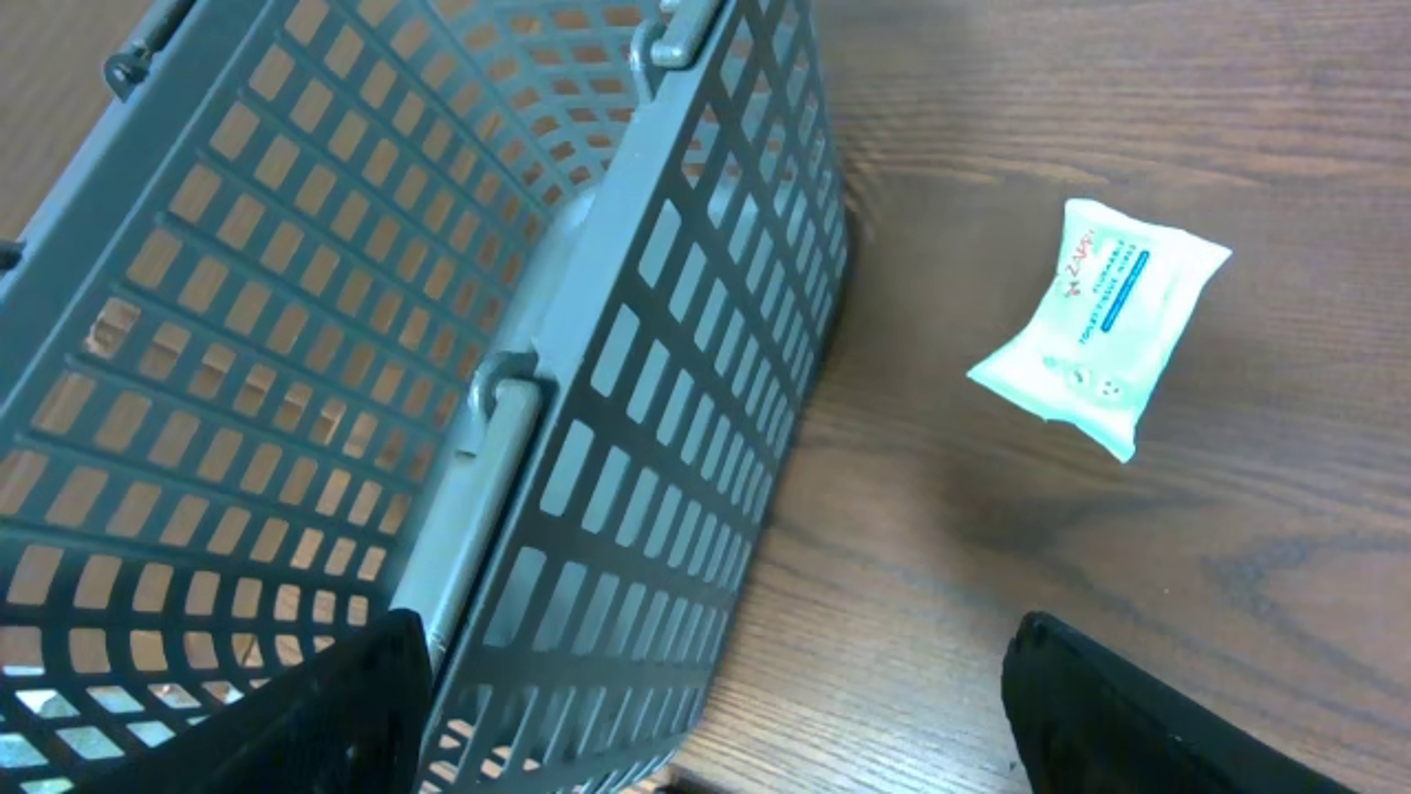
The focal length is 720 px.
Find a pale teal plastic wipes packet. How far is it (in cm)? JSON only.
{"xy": [1074, 371], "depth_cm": 36.4}
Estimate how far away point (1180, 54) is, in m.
0.433
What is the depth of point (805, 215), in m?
0.328
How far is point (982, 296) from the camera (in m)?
0.425
